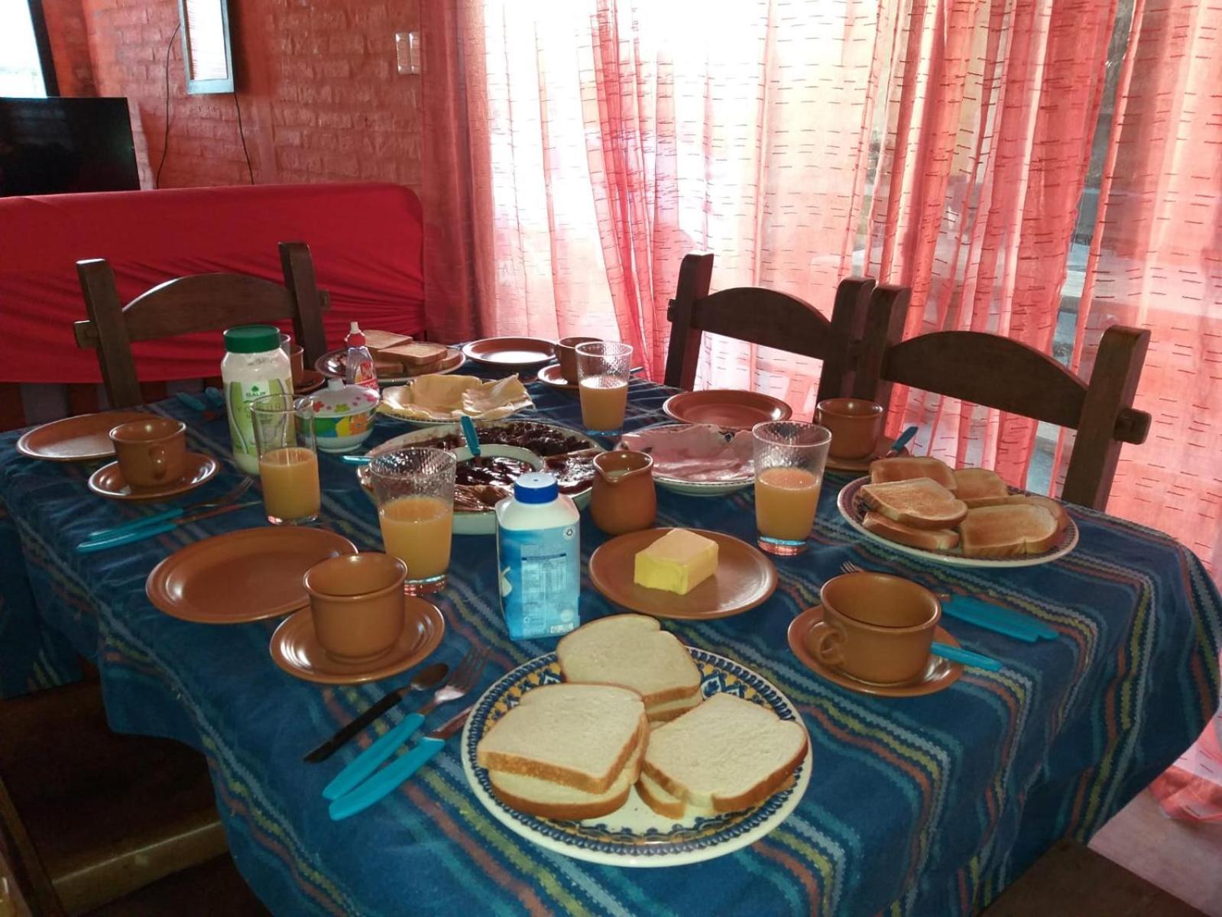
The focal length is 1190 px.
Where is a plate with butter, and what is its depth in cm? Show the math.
Position in the image: (682, 572)
Edges: (589, 568), (775, 580)
Apparent size = √((775 − 589)² + (580 − 568)²) = 186 px
Real size ≈ 17.6 cm
Distance from the camera = focal length × real size ÷ apparent size = 1190 × 17.6 ÷ 186 = 112.6 cm
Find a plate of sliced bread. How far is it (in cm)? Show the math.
Position in the image: (636, 750)
Edges: (462, 737), (809, 762)
Apparent size = √((809 − 462)² + (762 − 737)²) = 348 px
Real size ≈ 24.9 cm
Distance from the camera = focal length × real size ÷ apparent size = 1190 × 24.9 ÷ 348 = 85.1 cm
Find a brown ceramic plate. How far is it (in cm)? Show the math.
Position in the image: (242, 572)
Edges: (149, 597), (354, 545)
Apparent size = √((354 − 149)² + (597 − 545)²) = 211 px
Real size ≈ 20.4 cm
Distance from the camera = focal length × real size ÷ apparent size = 1190 × 20.4 ÷ 211 = 115.1 cm
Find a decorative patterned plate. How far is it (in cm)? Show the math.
Position in the image: (634, 816)
Edges: (463, 769), (801, 796)
Apparent size = √((801 − 463)² + (796 − 769)²) = 339 px
Real size ≈ 23.1 cm
Distance from the camera = focal length × real size ÷ apparent size = 1190 × 23.1 ÷ 339 = 81.1 cm
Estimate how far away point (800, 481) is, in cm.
124.3
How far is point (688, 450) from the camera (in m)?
1.436
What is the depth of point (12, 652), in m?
1.462
